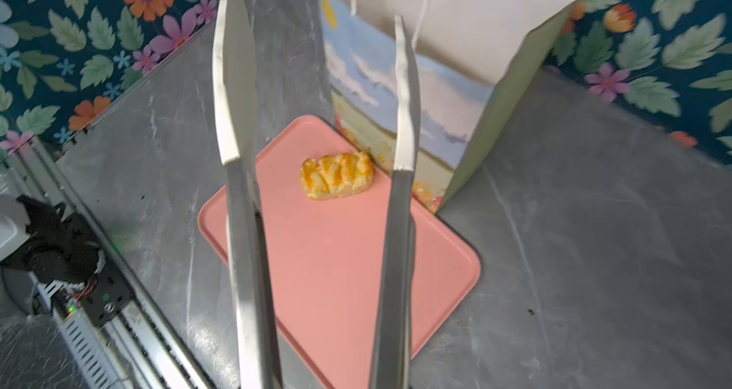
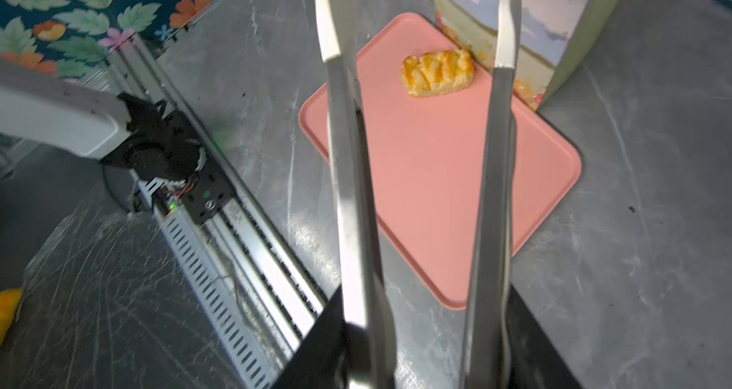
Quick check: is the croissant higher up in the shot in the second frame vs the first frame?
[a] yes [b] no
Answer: [a] yes
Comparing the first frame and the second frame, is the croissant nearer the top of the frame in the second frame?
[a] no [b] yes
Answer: [b] yes
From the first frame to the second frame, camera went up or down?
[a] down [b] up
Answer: [a] down
